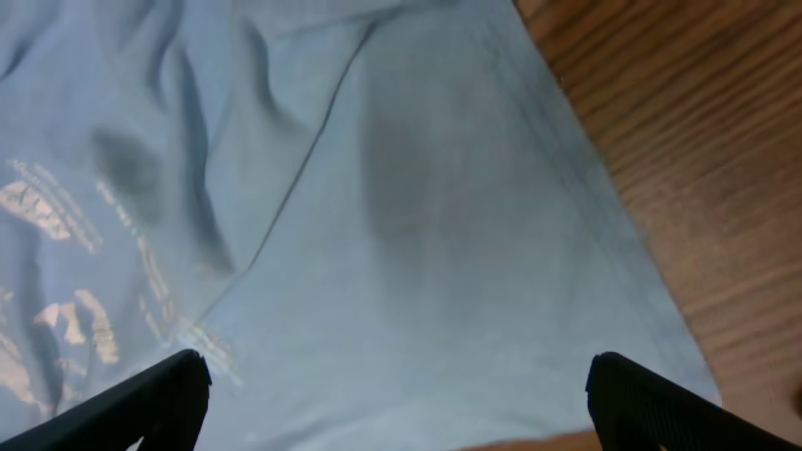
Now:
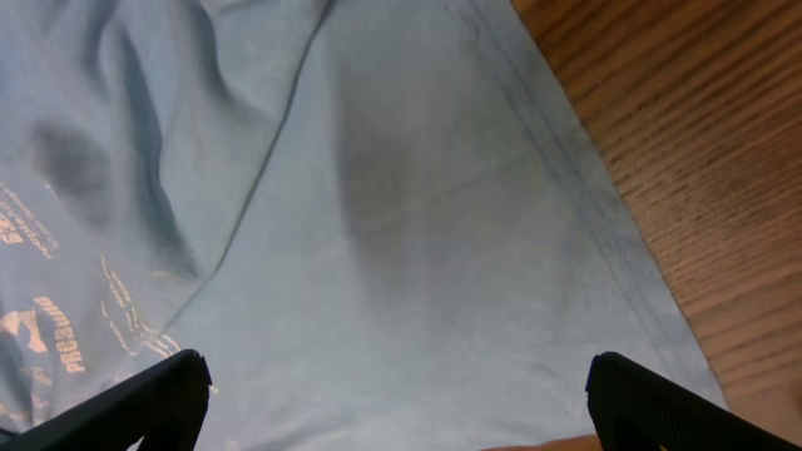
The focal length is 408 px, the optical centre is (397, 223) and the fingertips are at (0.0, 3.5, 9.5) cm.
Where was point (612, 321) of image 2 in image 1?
[614, 319]
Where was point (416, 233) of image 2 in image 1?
[434, 233]
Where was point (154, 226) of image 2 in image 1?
[198, 223]
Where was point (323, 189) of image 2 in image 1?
[352, 192]
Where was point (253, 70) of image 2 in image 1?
[299, 87]
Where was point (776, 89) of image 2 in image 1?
[760, 111]
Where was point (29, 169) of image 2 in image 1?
[88, 171]
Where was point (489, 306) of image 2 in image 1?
[499, 304]
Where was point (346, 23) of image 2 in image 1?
[383, 47]
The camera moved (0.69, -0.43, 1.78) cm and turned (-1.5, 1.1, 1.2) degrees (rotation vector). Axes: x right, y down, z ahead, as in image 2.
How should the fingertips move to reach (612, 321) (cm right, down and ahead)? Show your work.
Match in image 1: (614, 319)
Lens distortion: small
Without the rotation = (614, 319) rotated by (1.5, -1.1, -1.2) degrees = (605, 302)
Parallax in y = 302 - 321 = -19 px
Pixels from centre = 302 - 223 = 79 px
Depth = (focal length * move down - pixels from centre * move ahead) / parallax = (408 * (-0.43) - 79 * 1.78) / (-19) = (-175.44 - 140.62) / (-19) = -316.06 / (-19) = 16.6 cm
Right of the camera = (x - centre x) * depth / focal length = (612 - 397) * 16.6 / 408 = 8.7 cm
Down from the camera = (y - centre y) * depth / focal length = (321 - 223) * 16.6 / 408 = 4.0 cm
From the fingertips = (right, down, depth) - fingertips = (8.7, 4.0, 16.6) - (0.0, 3.5, 9.5) = (8.7, 0.5, 7.1) cm
Between the fingers? no
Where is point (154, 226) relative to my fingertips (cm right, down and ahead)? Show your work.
Match in image 1: (198, 223)
Lens distortion: small
Without the rotation = (198, 223) rotated by (1.5, -1.1, -1.2) degrees = (188, 217)
Parallax in x = 188 - 154 = 34 px
Pixels from centre = 188 - 397 = -209 px
Depth = (focal length * move right - pixels from centre * move ahead) / parallax = (408 * 0.69 - (-209) * 1.78) / 34 = (281.52 - (-372.02)) / 34 = 653.54 / 34 = 19.2 cm
Right of the camera = (x - centre x) * depth / focal length = (154 - 397) * 19.2 / 408 = -11.4 cm
Down from the camera = (y - centre y) * depth / focal length = (226 - 223) * 19.2 / 408 = 0.1 cm
From the fingertips = (right, down, depth) - fingertips = (-11.4, 0.1, 19.2) - (0.0, 3.5, 9.5) = (-11.4, -3.4, 9.7) cm
Between the fingers? no
